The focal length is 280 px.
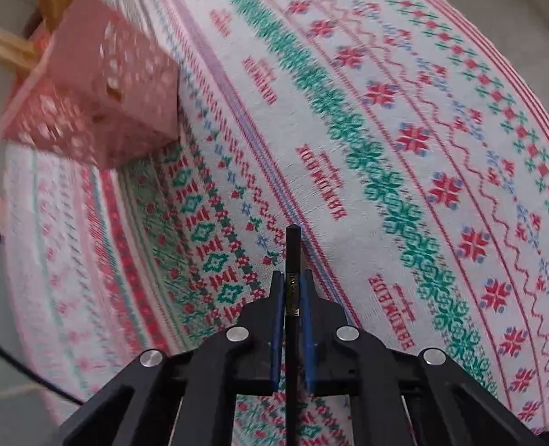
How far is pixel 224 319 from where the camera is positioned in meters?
0.140

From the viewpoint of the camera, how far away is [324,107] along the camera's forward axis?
130 millimetres

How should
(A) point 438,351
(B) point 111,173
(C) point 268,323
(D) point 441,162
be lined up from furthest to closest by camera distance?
(B) point 111,173
(D) point 441,162
(C) point 268,323
(A) point 438,351

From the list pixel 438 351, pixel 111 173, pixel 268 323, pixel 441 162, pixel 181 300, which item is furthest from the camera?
pixel 111 173

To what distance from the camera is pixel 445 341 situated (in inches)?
4.04

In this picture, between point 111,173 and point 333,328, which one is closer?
point 333,328

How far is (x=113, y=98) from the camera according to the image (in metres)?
0.109

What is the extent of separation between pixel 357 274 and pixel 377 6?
0.155 m

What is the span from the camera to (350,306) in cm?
12.0

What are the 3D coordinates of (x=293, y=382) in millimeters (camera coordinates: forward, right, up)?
(118, 8, -77)

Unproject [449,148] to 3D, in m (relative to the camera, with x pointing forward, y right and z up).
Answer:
(0.107, 0.080, 0.034)

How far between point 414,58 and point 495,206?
0.085 m

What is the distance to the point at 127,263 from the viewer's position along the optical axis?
0.562 feet

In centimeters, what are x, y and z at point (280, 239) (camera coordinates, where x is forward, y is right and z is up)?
(13.4, 0.3, -0.8)

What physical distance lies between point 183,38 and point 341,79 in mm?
133

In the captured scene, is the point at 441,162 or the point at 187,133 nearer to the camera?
the point at 441,162

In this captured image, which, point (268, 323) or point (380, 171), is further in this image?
point (380, 171)

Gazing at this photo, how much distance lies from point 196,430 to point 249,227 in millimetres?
103

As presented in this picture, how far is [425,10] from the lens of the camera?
11.0 centimetres

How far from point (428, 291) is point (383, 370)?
0.204 feet

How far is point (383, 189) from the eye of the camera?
11.8 centimetres

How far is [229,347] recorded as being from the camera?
0.239 feet

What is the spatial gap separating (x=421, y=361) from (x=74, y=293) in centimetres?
26.1
